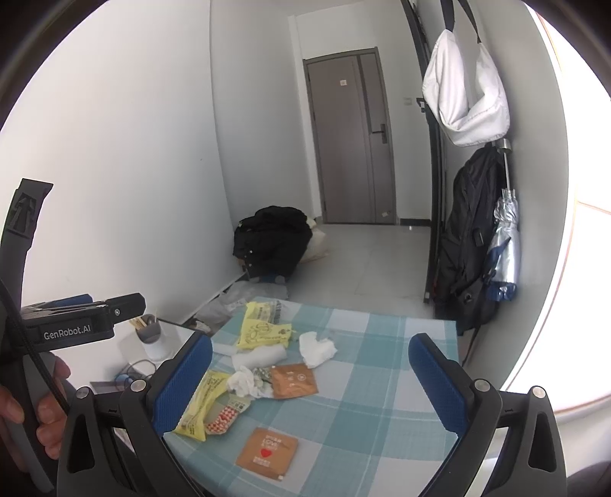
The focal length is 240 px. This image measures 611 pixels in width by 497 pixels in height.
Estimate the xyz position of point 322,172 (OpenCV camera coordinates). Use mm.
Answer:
(127, -1051, 2511)

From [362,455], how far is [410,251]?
1736 millimetres

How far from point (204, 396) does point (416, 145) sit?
2508 mm

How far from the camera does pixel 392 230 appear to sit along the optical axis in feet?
7.34

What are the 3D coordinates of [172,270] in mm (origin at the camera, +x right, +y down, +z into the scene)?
(-679, 23, 1008)

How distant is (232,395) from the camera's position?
0.30 meters

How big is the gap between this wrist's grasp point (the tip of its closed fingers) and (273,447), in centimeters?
21.1

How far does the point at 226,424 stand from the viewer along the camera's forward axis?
0.820 ft

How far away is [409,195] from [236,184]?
174.0 cm

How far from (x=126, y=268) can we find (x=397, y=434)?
1.06 m

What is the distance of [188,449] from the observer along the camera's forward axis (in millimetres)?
210

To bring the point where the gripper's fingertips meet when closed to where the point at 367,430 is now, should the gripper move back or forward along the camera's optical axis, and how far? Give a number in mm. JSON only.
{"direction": "forward", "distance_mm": 104}

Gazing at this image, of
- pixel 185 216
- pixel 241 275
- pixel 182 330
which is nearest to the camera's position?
pixel 182 330

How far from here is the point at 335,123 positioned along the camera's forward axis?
2202 millimetres

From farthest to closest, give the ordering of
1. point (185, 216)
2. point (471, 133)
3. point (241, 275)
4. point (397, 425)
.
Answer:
1. point (241, 275)
2. point (185, 216)
3. point (471, 133)
4. point (397, 425)

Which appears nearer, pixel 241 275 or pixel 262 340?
pixel 262 340

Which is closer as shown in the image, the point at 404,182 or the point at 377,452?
the point at 377,452

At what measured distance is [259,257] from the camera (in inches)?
47.75

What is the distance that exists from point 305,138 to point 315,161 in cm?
29.1

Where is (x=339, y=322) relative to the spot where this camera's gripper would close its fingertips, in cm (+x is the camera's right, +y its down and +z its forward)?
(5.3, 7.1, 30.8)

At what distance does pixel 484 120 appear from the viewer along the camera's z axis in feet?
0.96

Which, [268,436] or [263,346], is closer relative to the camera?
[268,436]

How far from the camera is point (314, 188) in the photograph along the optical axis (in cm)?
257.6

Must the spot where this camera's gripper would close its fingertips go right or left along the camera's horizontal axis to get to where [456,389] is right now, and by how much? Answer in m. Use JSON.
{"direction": "right", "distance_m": 0.049}

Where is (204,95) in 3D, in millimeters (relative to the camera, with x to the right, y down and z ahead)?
(-620, -988, 1000)

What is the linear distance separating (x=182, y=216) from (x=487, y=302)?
1265mm

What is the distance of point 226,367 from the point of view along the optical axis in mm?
357
